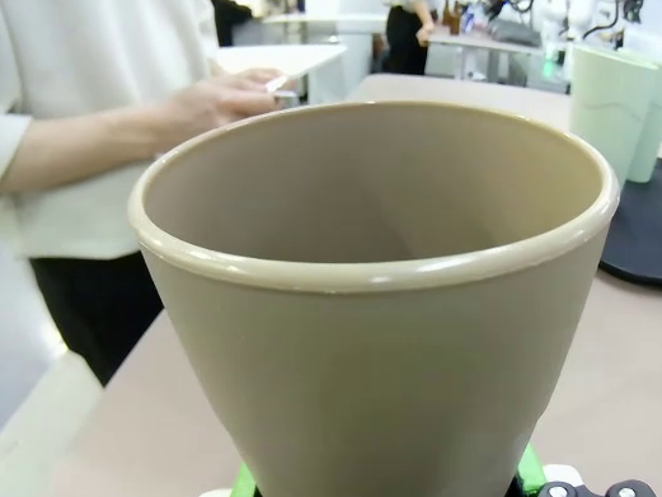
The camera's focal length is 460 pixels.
> What's the z-distance of the brown cup at (374, 347) from the camera? (Unit: millimetres) Roughly is fine. Answer in JSON.
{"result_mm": 53}
> Find the depth of the spot at pixel (540, 108). (Unit: millimetres) Roughly is fine. Answer in JSON.
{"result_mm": 783}
> Which is closest to the camera between the spot at pixel (247, 37) and the spot at pixel (555, 71)? Answer in JSON.
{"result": "spot at pixel (555, 71)"}
> Depth to the spot at pixel (200, 413), please. (Unit: millimetres) Roughly is fine. Answer in JSON.
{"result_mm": 230}
